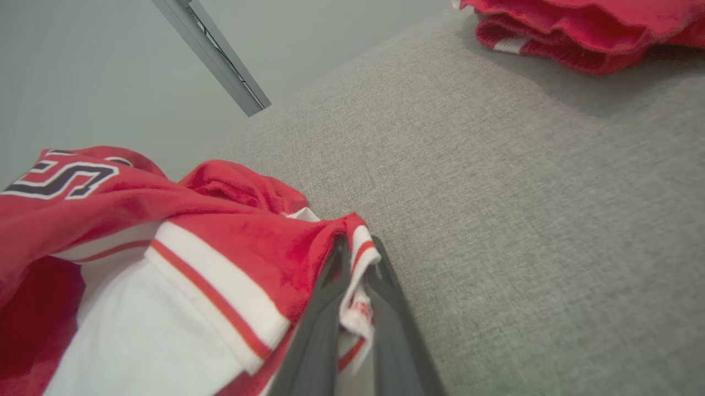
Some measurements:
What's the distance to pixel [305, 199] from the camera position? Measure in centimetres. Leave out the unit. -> 15.9
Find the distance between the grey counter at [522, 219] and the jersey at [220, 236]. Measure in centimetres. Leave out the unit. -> 12.2
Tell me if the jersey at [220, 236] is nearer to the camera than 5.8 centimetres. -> no
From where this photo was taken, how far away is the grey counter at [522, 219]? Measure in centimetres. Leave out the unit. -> 10.5
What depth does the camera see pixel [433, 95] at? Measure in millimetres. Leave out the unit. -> 175
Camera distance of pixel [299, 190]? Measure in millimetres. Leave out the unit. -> 170
